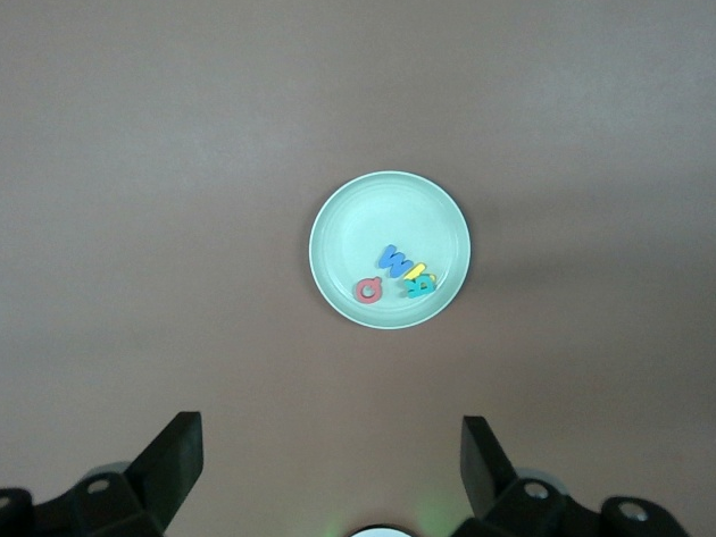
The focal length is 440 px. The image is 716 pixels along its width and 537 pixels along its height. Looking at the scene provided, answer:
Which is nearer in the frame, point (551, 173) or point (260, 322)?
point (551, 173)

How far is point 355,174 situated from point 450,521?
53.5cm

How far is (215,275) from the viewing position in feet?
1.901

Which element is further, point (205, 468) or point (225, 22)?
point (205, 468)

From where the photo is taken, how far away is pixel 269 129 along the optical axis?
53.9 cm

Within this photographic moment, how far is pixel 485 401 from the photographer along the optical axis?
2.022ft

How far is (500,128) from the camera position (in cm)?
53.6

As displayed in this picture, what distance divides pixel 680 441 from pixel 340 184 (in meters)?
0.608

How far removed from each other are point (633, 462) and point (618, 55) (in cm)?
55.9

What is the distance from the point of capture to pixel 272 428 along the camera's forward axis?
629 mm

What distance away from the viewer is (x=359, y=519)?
661mm

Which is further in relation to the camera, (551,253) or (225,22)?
(551,253)

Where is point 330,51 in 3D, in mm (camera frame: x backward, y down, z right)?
(-519, -256, -33)

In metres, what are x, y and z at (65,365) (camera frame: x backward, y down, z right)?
(-0.609, 0.135, -0.407)

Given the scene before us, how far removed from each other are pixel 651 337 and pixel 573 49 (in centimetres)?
39.1

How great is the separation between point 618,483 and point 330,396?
1.471 feet

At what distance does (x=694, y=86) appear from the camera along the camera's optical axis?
0.524 m

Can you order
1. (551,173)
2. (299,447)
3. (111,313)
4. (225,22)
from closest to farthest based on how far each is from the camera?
(225,22) < (551,173) < (111,313) < (299,447)

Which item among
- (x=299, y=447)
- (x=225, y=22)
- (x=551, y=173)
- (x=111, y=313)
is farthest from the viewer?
(x=299, y=447)

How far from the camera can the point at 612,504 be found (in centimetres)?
9.8

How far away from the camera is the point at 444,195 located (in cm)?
52.8

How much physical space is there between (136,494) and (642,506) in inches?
4.71

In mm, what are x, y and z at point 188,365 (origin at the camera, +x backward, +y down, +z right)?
(-608, 134, -235)
